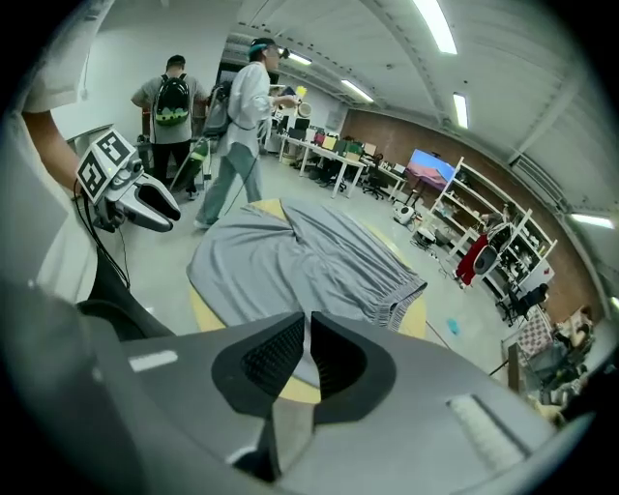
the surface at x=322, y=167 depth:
127.9 inches
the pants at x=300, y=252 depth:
13.6 inches
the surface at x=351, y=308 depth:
11.0 inches
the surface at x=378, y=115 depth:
156.1 inches
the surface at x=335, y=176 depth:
127.7 inches
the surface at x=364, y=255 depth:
15.5 inches
